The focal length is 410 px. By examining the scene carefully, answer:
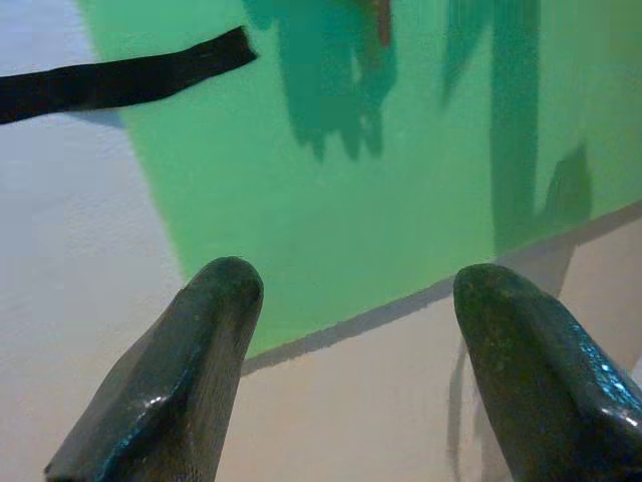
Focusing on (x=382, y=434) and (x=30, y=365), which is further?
(x=382, y=434)

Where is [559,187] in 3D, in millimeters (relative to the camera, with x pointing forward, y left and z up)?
(296, -171, 41)

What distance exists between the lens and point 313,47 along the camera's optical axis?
0.18 meters

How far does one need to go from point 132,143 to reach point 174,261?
0.06m

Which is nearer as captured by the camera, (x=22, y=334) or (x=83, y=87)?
(x=83, y=87)

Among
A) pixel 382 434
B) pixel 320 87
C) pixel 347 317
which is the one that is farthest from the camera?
pixel 382 434

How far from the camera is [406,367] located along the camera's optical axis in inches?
13.58

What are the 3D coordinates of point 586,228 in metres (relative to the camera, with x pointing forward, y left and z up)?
(0.350, -0.226, 0.013)

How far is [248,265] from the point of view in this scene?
0.318ft

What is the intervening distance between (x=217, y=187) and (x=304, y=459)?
262 mm

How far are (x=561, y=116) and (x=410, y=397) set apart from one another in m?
0.26

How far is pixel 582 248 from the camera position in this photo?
366 mm

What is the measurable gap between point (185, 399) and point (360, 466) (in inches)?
15.42

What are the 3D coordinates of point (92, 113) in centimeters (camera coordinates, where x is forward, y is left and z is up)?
(16.4, 9.5, 5.3)

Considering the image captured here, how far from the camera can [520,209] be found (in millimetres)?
290

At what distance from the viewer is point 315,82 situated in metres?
0.19

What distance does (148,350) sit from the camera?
0.06 meters

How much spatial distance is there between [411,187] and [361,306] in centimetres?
8.7

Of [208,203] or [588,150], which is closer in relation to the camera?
[208,203]

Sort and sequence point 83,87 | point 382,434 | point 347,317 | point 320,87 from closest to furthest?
point 83,87, point 320,87, point 347,317, point 382,434

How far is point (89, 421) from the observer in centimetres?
5.6

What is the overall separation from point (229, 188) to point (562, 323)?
0.532 feet

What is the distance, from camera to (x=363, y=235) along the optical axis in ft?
0.80
